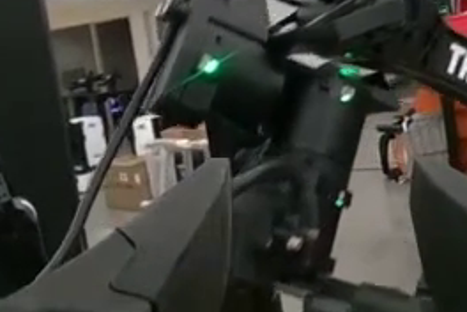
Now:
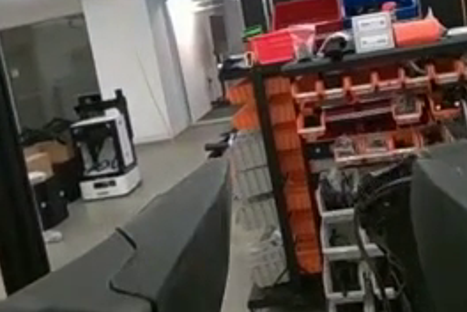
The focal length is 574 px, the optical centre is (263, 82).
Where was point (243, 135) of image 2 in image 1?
[421, 118]
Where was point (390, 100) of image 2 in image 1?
out of view
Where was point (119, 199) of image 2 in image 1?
hidden
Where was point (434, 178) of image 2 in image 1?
on the gripper
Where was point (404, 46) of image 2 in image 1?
out of view
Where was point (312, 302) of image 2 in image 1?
out of view
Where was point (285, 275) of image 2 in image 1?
hidden
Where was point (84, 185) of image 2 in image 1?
hidden
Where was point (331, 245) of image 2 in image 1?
out of view
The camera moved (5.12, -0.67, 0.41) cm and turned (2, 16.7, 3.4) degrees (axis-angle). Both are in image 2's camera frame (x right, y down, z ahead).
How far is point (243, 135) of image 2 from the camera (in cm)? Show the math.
Match in image 1: (421, 118)
Lens distortion: small
With the camera's turn undone = (421, 118) rotated by (-2, -16.7, -3.4) degrees = (252, 132)
Parallax in x = 252 − 243 = 9 px, too small to triangulate
Estimated depth ≈ 270.7 cm
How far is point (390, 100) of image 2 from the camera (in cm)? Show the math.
Match in image 1: out of view, so can't triangulate
Estimated depth ≈ 212.7 cm
